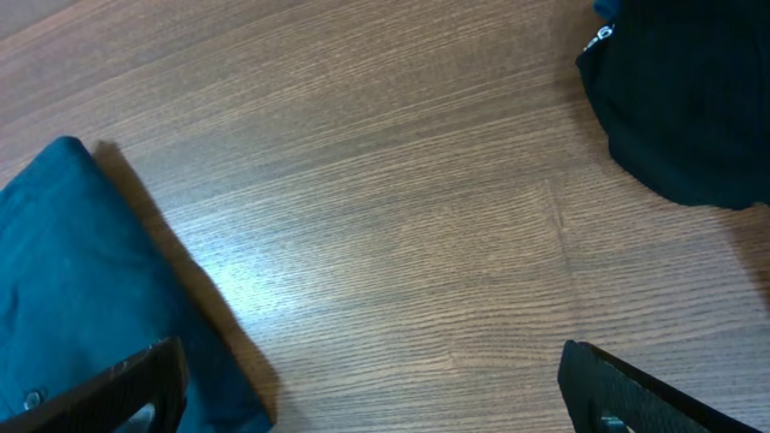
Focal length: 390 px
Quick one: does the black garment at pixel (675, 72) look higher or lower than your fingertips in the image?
Higher.
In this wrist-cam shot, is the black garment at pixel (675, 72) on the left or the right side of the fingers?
Right.
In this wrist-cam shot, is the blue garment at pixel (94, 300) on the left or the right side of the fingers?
Left.
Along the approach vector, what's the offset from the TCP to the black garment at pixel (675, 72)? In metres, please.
0.142 metres.
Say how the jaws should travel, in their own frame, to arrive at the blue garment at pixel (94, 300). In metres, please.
0.209 metres to the left; 0.101 metres down; 0.156 metres forward.
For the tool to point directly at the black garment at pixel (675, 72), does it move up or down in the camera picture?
Up.
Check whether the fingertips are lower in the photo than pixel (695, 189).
Yes.
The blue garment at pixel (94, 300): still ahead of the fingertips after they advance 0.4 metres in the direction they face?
No.
